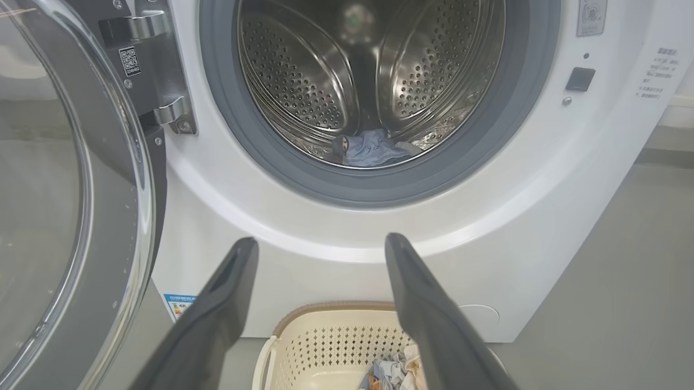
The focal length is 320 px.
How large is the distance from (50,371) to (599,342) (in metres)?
0.79

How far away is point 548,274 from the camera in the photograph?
0.47 meters

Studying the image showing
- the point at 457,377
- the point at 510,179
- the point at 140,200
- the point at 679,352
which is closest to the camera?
the point at 457,377

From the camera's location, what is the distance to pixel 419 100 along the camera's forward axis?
0.70 meters

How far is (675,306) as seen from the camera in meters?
0.69

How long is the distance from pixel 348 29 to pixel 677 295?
0.90 metres

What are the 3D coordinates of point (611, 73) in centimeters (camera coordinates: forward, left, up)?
(31.8, -25.8, 11.9)

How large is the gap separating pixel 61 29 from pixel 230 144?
228mm

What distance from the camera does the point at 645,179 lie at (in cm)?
113.0

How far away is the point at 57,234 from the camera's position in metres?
0.24

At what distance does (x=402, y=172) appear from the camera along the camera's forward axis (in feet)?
1.33

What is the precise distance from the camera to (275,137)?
0.41m

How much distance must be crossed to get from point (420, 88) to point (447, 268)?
0.41 m

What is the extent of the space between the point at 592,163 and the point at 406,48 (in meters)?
0.41

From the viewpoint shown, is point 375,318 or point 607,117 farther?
point 375,318

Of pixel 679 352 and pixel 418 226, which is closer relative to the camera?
pixel 418 226

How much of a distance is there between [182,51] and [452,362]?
1.111 ft

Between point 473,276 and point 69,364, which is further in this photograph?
point 473,276

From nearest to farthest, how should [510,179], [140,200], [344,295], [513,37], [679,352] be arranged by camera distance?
[140,200] < [513,37] < [510,179] < [344,295] < [679,352]

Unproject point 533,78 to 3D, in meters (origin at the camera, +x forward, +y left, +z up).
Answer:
(0.324, -0.184, 0.115)

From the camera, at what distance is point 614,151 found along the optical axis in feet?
1.17

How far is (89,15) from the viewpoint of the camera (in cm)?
20.7

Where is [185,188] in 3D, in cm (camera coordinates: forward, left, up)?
(36.5, 18.7, 0.8)
